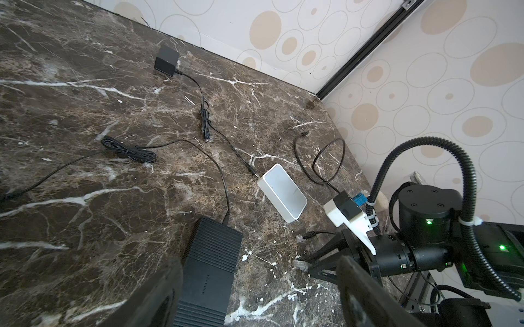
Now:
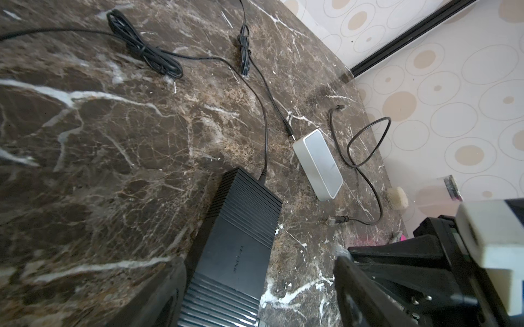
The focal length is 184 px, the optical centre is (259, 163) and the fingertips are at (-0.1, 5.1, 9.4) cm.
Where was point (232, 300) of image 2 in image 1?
[202, 315]
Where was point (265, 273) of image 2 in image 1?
[232, 293]
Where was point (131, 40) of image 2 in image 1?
[118, 150]
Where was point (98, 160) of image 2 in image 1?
[103, 236]
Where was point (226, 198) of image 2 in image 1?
[193, 242]
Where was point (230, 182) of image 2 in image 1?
[196, 229]
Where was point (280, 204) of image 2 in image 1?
[241, 236]
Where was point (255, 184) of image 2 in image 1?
[217, 226]
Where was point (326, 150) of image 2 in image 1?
[287, 179]
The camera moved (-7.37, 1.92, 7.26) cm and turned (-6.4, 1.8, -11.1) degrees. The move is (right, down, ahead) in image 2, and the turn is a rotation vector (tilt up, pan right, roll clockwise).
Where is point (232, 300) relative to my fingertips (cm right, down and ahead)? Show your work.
Same point in image 1: (202, 315)
Lens distortion: small
Without the rotation = (202, 315) rotated by (6.4, -1.8, 11.1) degrees = (176, 272)
Shift in x = 176 − 232 = -56 px
Pixels from centre = 176 − 259 = -83 px
Depth = (focal length × move right − pixels from centre × move ahead) ÷ shift = (184 × (-7.37) − (-83) × 7.26) ÷ (-56) = (-1356.08 − (-602.58)) ÷ (-56) = -753.5 ÷ (-56) = 13.5 cm
Right of the camera ≈ -2.0 cm
Down from the camera ≈ 9.5 cm
From the fingertips = (right, down, depth) − fingertips = (-2.0, 9.5, 13.5) − (-0.1, 5.1, 9.4) = (-1.9, 4.4, 4.1) cm
If I closed now, would that point be between the fingertips? no
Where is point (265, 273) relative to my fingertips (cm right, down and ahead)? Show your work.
Same point in image 1: (232, 293)
Lens distortion: small
Without the rotation = (232, 293) rotated by (6.4, -1.8, 11.1) degrees = (207, 258)
Shift in x = 207 − 265 = -58 px
Pixels from centre = 207 − 259 = -52 px
Depth = (focal length × move right − pixels from centre × move ahead) ÷ shift = (184 × (-7.37) − (-52) × 7.26) ÷ (-58) = (-1356.08 − (-377.52)) ÷ (-58) = -978.56 ÷ (-58) = 16.9 cm
Right of the camera ≈ 0.5 cm
Down from the camera ≈ 9.5 cm
From the fingertips = (right, down, depth) − fingertips = (0.5, 9.5, 16.9) − (-0.1, 5.1, 9.4) = (0.6, 4.4, 7.5) cm
If I closed now, would that point be between the fingertips? no
